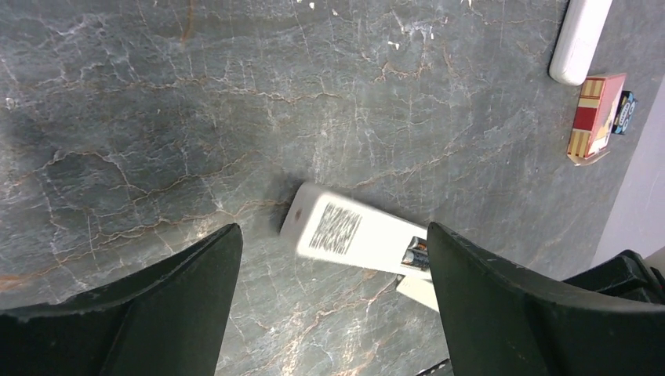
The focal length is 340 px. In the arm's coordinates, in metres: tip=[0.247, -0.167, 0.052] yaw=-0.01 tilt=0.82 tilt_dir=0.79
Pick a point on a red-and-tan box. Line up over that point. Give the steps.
Red-and-tan box: at (601, 86)
Where the gripper would land: (299, 211)
Offset right in the picture ≈ 0.375 m
Offset up in the picture ≈ 0.053 m
Picture right, in the arm's axes = (cos(yaw), sin(yaw)) = (cos(-0.01), sin(-0.01)) = (1.000, -0.010)
Picture up, in the arm's axes = (-sin(yaw), cos(yaw)) = (0.010, 1.000)
Move = offset right × picture right + offset up × picture up = 0.375 × (1.000, -0.010) + 0.053 × (0.010, 1.000) = (0.376, 0.049) m
Goal = tip + move = (0.247, -0.167) + (0.376, 0.049) = (0.623, -0.118) m
Distance to move = √(0.376² + 0.049²) = 0.379 m
Lined up before the move (within 0.02 m)? 0.379 ≥ 0.02, so no
